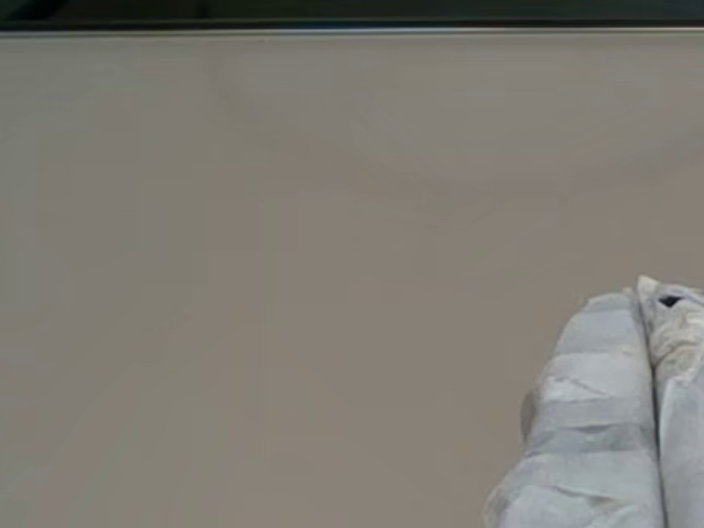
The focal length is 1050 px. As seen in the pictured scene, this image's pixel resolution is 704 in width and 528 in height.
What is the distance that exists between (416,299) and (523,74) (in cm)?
11.0

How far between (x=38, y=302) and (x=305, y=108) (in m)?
0.109

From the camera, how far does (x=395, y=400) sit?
280mm

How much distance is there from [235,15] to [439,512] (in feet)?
0.754

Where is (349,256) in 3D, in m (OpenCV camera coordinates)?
(0.001, -0.002, 0.320)

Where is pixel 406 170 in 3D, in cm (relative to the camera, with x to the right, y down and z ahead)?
(1.9, -2.9, 34.4)

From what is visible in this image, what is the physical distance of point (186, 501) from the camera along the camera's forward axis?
0.878 ft

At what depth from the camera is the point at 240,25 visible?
1.350ft

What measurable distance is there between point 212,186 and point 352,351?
0.279 ft

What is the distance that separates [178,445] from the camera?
0.281 metres

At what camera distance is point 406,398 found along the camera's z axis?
27.9 centimetres

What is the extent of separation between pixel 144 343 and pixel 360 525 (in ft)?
0.291

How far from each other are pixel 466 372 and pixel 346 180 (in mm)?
89

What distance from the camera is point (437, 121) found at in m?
0.359

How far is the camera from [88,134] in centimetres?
37.8

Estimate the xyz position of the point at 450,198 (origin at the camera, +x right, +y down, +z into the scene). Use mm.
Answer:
(32, -20, 332)

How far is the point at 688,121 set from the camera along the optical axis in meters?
0.342

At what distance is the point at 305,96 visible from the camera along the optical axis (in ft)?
1.239
